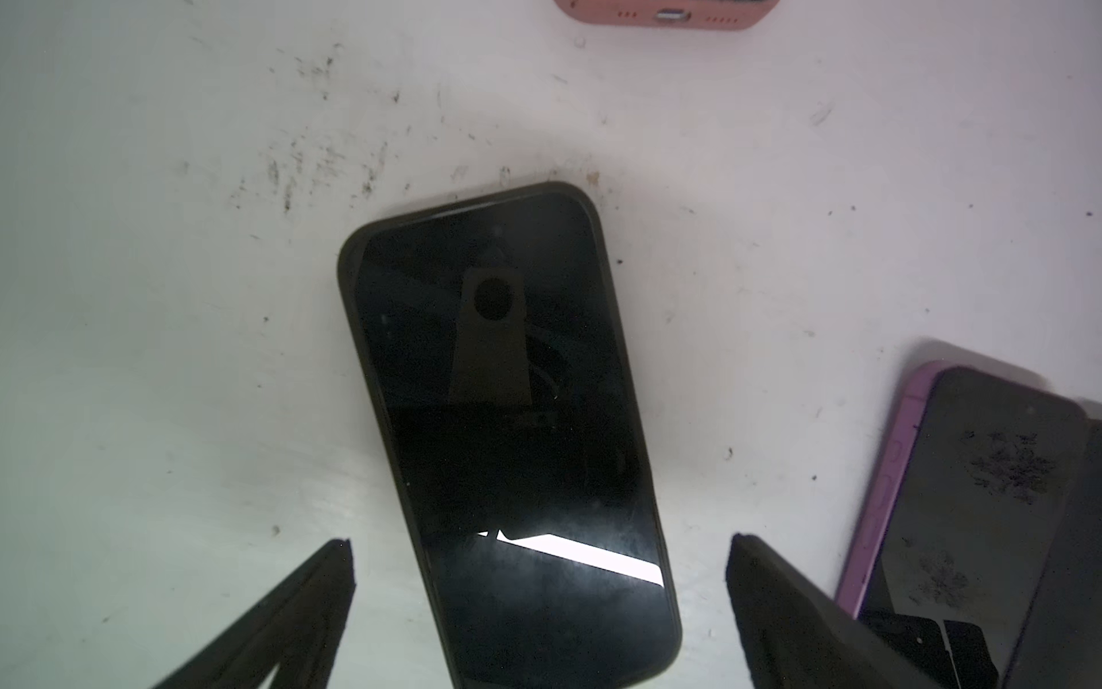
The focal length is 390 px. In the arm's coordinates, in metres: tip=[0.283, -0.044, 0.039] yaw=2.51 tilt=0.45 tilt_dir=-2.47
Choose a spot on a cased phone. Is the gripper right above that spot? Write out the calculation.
Cased phone: at (507, 430)
Spot straight below the gripper: (535, 513)
Error right in the image ≈ -0.009 m
Error up in the image ≈ 0.024 m
Image right, in the arm's axes = (cos(yaw), sin(yaw)) = (cos(2.51), sin(2.51)) = (-0.807, 0.590)
Image up, in the arm's axes = (-sin(yaw), cos(yaw)) = (-0.590, -0.807)
Move = error right · image right + error up · image up = -0.009 · (-0.807, 0.590) + 0.024 · (-0.590, -0.807) = (-0.007, -0.025) m
Goal = tip + move = (0.283, -0.044) + (-0.007, -0.025) = (0.276, -0.069) m
Length of the move = √((-0.007)² + (-0.025)²) = 0.026 m
Lined up (within 0.02 m)? 0.026 ≥ 0.02, so no
